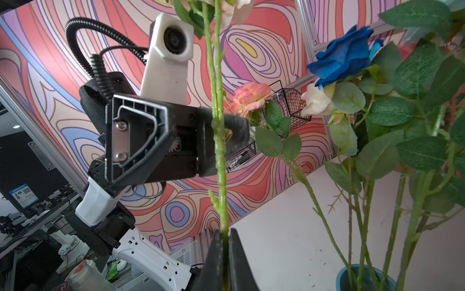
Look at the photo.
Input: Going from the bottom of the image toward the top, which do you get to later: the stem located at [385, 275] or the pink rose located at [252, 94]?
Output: The pink rose.
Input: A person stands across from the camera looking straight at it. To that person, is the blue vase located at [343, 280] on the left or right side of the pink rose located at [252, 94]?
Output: Left.
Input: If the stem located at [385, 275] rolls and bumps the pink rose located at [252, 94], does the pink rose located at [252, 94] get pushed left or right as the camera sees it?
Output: Left.
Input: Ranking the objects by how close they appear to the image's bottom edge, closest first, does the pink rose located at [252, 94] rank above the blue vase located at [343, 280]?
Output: No.
